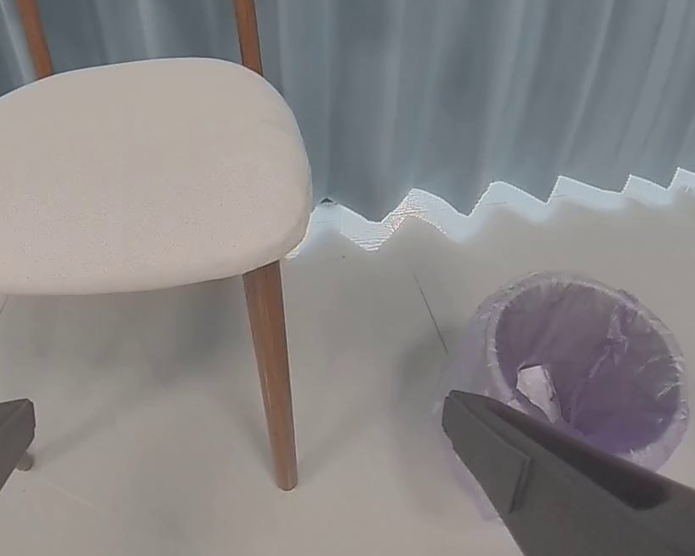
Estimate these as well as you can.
How far off is point (x=511, y=296) from whoever took this picture in millimeters?
505
How far do you reckon point (x=143, y=442) is from point (x=111, y=88) in millimeters?
493
In this picture, how far from the camera is point (x=143, y=442) in millimeters?
591
What's the spatial distance between point (x=411, y=455) and point (x=233, y=545) in millimeters?
262
Please report the distance between the lens and point (x=378, y=437). Answer in millimeters.
641
For this image, is the camera closer to point (x=532, y=296) or not, when compared with point (x=411, y=455)? Reply YES or NO.
YES.
